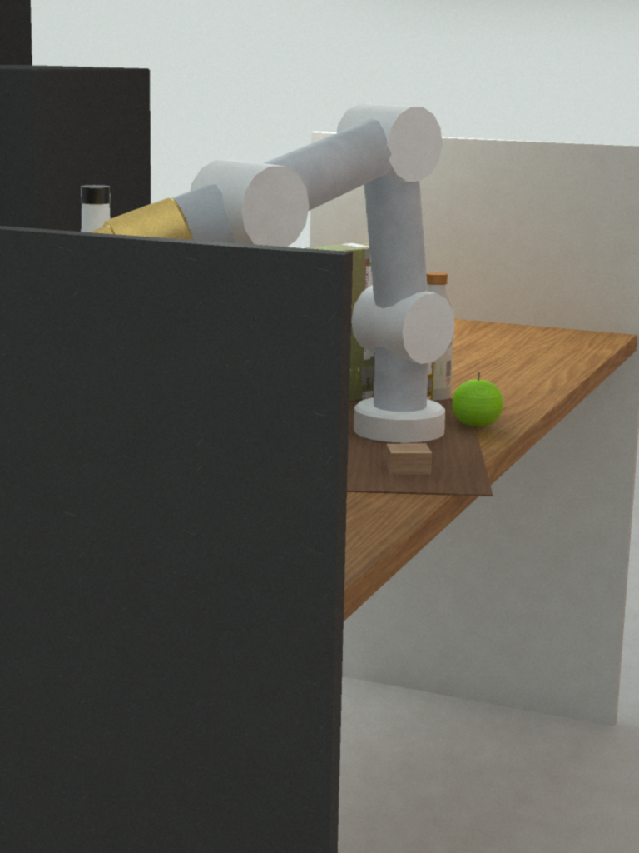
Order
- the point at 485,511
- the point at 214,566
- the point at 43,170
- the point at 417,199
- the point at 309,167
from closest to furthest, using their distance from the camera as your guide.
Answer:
1. the point at 214,566
2. the point at 309,167
3. the point at 417,199
4. the point at 485,511
5. the point at 43,170

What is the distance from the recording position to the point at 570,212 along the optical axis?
8.047 ft

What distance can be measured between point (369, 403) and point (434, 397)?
0.20 meters

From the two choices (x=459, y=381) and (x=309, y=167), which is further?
(x=459, y=381)

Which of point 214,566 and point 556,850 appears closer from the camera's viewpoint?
point 214,566

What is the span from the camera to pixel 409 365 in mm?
1730

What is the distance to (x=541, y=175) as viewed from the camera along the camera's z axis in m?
2.46

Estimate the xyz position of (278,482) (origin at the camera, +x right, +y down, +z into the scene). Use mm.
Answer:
(-33, 46, 1212)

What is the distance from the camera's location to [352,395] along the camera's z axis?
1.94 metres

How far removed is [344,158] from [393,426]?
0.33 metres

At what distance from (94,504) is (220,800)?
0.28 m

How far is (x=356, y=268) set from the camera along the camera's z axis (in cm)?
190.1

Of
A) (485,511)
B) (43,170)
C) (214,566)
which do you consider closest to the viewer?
(214,566)

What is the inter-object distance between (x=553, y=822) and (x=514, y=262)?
35.79 inches

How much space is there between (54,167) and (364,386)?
71.30 inches

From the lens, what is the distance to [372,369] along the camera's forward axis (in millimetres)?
1953

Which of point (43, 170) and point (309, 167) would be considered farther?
point (43, 170)

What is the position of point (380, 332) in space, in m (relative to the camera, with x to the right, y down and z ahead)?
(0.071, -0.108, 1.721)

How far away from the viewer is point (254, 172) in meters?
1.42

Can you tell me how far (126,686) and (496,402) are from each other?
2.194ft

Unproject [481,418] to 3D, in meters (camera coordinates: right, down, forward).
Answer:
(0.195, -0.010, 1.797)

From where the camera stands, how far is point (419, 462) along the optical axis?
5.287ft

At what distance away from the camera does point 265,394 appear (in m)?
1.20
